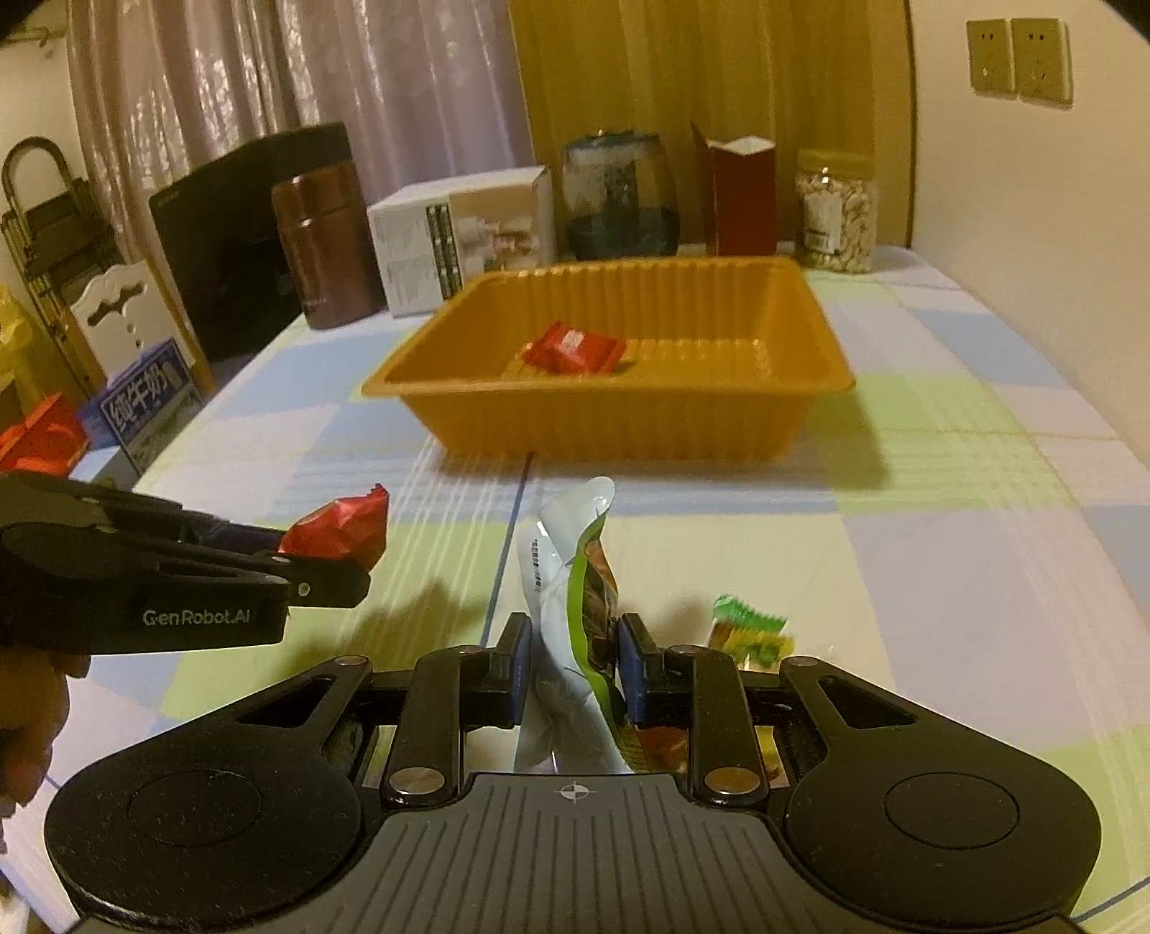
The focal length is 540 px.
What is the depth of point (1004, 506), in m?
0.236
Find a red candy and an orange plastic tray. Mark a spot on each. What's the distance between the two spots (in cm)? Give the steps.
Red candy: pixel (565, 348), depth ~ 38.4 cm
Orange plastic tray: pixel (732, 348), depth ~ 40.3 cm
Offset in the image plane ~ 13.3 cm
Depth offset = 40.3 - 38.4 = 1.9 cm
Straight-line distance = sqrt(offset in the image plane**2 + depth offset**2) = sqrt(13.3**2 + 1.9**2) = 13.4 cm
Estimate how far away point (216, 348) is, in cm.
85.5
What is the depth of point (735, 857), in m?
0.044
